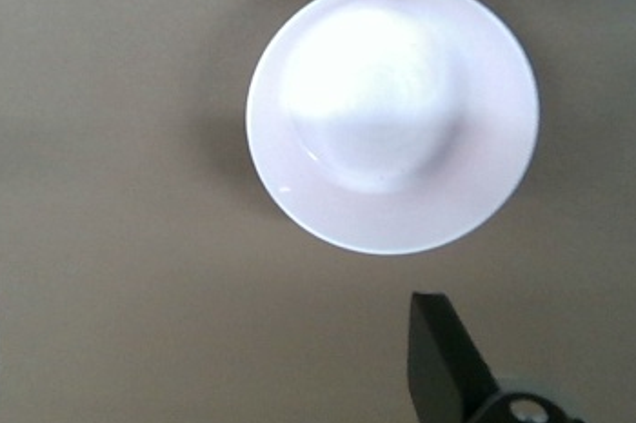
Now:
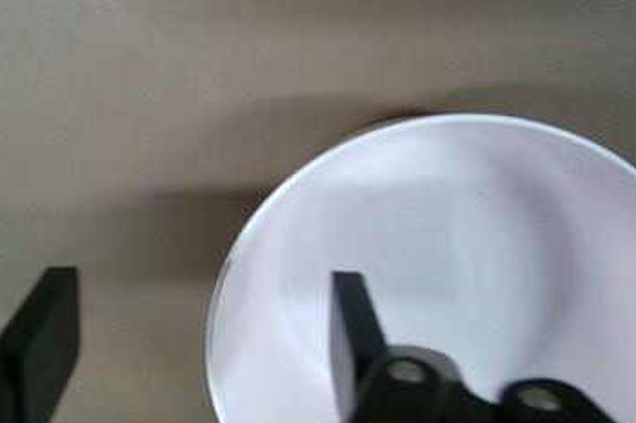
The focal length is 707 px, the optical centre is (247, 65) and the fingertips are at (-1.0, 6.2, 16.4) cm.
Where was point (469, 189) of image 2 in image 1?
[402, 40]
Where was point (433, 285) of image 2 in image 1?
[383, 103]
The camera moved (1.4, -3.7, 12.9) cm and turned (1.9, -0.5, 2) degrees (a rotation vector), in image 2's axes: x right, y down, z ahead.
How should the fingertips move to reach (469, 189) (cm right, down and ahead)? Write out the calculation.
In image 1: (402, 40)
Lens distortion: small
Corrected for the turn = (402, 40) rotated by (-1.9, 0.5, -2) degrees = (408, 58)
Shift in y = 58 - 189 = -131 px
Pixels from centre = 58 - 65 = -7 px
Depth = (focal length · move down - pixels from centre · move ahead) / shift = (707 · (-3.7) - (-7) · 12.9) / (-131) = (-2615.9 - (-90.3)) / (-131) = -2525.6 / (-131) = 19.3 cm
Right of the camera = (x - centre x) · depth / focal length = (469 - 247) · 19.3 / 707 = 6.1 cm
Down from the camera = (y - centre y) · depth / focal length = (189 - 65) · 19.3 / 707 = 3.4 cm
Offset = (right, down, depth) - fingertips = (6.1, 3.4, 19.3) - (-1.0, 6.2, 16.4) = (7.1, -2.8, 2.9) cm
Between the fingers? no
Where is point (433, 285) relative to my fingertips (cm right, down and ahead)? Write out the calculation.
In image 1: (383, 103)
Lens distortion: small
Corrected for the turn = (383, 103) rotated by (-1.9, 0.5, -2) degrees = (391, 122)
Shift in y = 122 - 285 = -163 px
Pixels from centre = 122 - 65 = 57 px
Depth = (focal length · move down - pixels from centre · move ahead) / shift = (707 · (-3.7) - 57 · 12.9) / (-163) = (-2615.9 - 735.3) / (-163) = -3351.2 / (-163) = 20.6 cm
Right of the camera = (x - centre x) · depth / focal length = (433 - 247) · 20.6 / 707 = 5.4 cm
Down from the camera = (y - centre y) · depth / focal length = (285 - 65) · 20.6 / 707 = 6.4 cm
Offset = (right, down, depth) - fingertips = (5.4, 6.4, 20.6) - (-1.0, 6.2, 16.4) = (6.4, 0.2, 4.2) cm
Between the fingers? no
